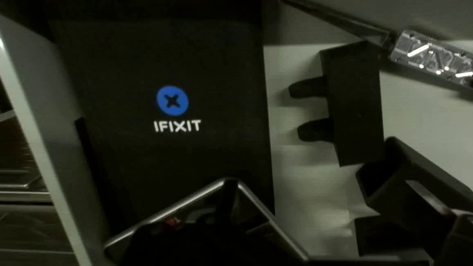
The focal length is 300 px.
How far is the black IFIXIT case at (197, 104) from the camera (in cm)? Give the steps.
Real size ≈ 12.6 cm
Edge pixels: (82, 112), (266, 100)
Size in pixels = √((266 - 82)² + (112 - 100)²) = 184 px
Distance from the camera = focal length · real size / size in pixels = 300 · 12.6 / 184 = 20.5 cm
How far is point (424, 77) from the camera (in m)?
0.21
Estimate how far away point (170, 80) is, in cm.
19.2
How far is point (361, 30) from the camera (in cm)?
19.8
